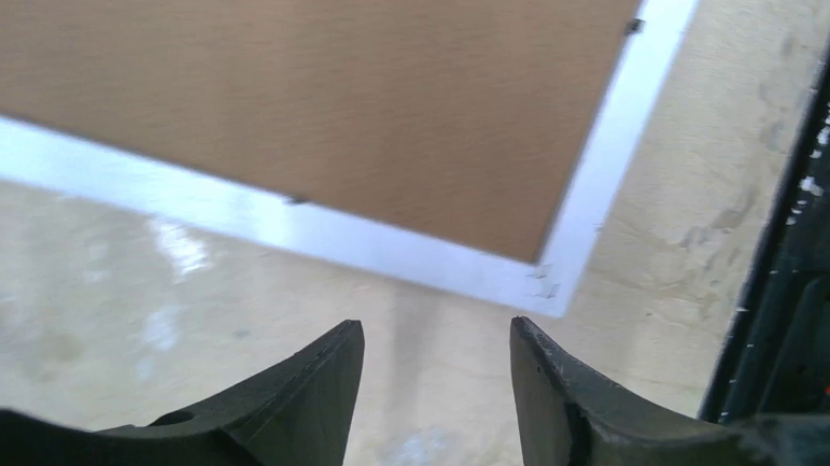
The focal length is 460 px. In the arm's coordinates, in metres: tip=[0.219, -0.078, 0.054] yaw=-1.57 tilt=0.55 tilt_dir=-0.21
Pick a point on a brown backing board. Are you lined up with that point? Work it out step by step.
Brown backing board: pixel (392, 104)
Spot straight below the gripper: (427, 279)
Gap right in the picture ≈ -0.012 m
Gap up in the picture ≈ 0.069 m
Picture right, in the arm's axes = (cos(yaw), sin(yaw)) = (cos(-1.57), sin(-1.57)) = (0.001, -1.000)
Picture up, in the arm's axes = (-sin(yaw), cos(yaw)) = (1.000, 0.001)
Move = gap right × picture right + gap up × picture up = -0.012 × (0.001, -1.000) + 0.069 × (1.000, 0.001) = (0.069, 0.012) m
Target = tip + move = (0.219, -0.078) + (0.069, 0.012) = (0.288, -0.066) m
Distance to move = √(0.069² + 0.012²) = 0.070 m
Lined up (within 0.02 m)? 0.070 ≥ 0.02, so no
